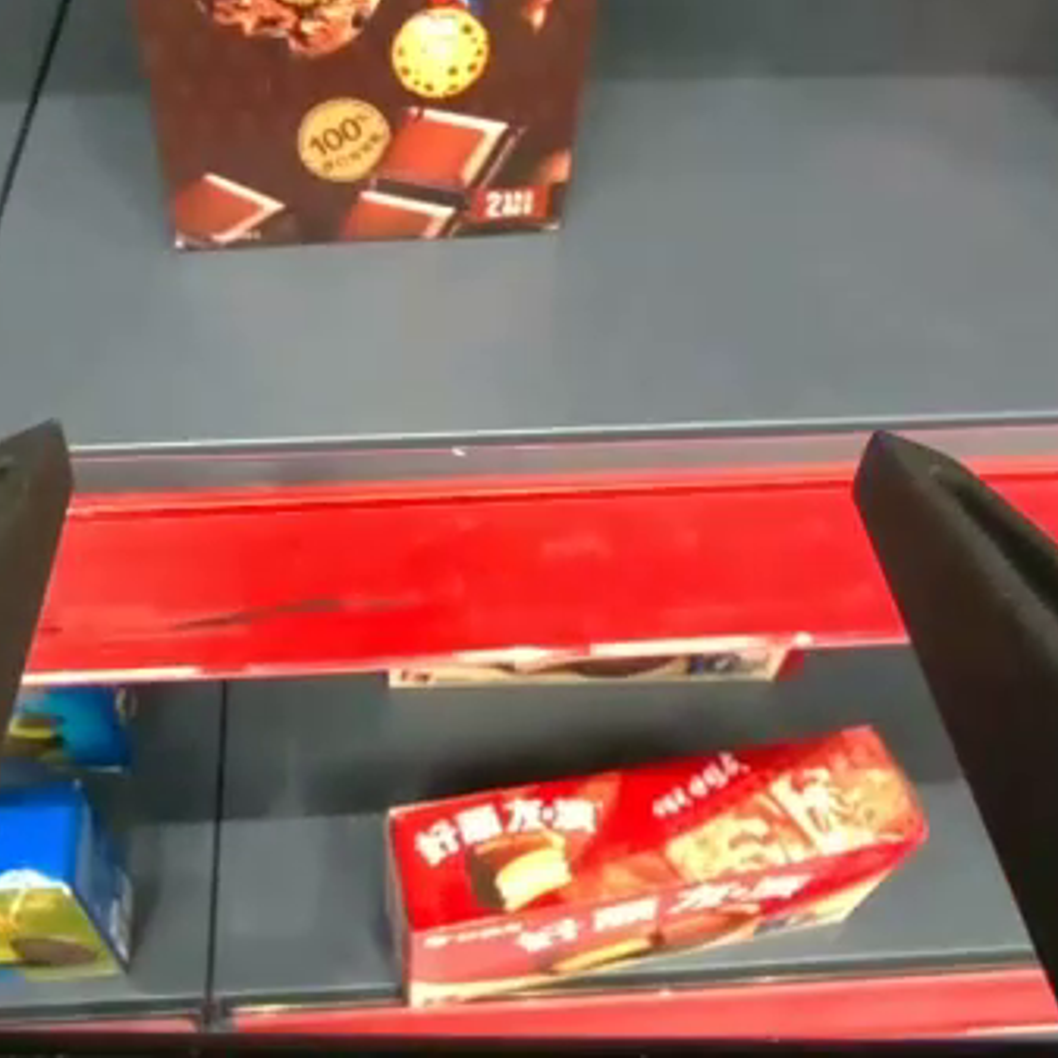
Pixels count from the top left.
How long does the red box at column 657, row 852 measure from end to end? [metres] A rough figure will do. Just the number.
0.23
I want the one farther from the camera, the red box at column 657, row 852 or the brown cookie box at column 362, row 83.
red box
